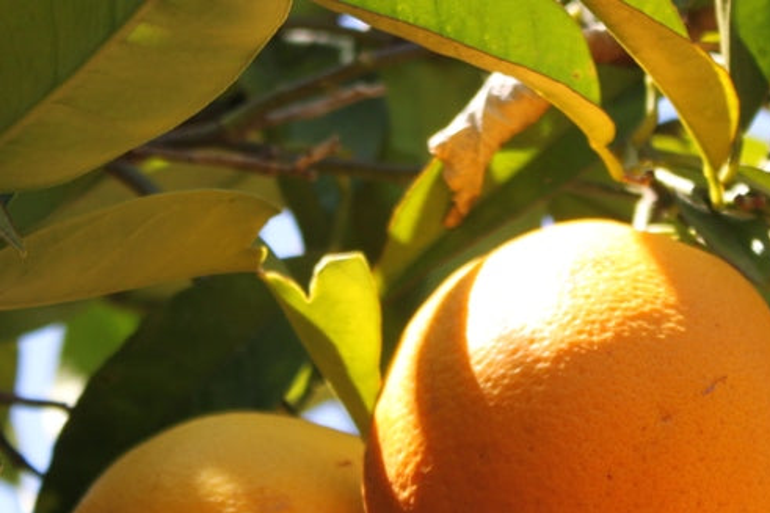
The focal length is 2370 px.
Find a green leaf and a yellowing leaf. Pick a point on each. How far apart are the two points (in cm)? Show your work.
Green leaf: pixel (168, 388), depth ~ 45.6 cm
Yellowing leaf: pixel (337, 327), depth ~ 39.6 cm
Offset across the image ~ 3.7 cm
Depth offset = 45.6 - 39.6 = 6.0 cm
Straight-line distance = sqrt(offset across the image**2 + depth offset**2) = sqrt(3.7**2 + 6.0**2) = 7.0 cm
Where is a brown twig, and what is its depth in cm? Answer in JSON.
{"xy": [278, 160], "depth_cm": 49.4}
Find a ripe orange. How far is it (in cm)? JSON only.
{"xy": [595, 465], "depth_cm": 34.6}
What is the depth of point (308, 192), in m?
0.523
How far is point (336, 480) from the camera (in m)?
0.399
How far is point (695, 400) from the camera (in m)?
0.350
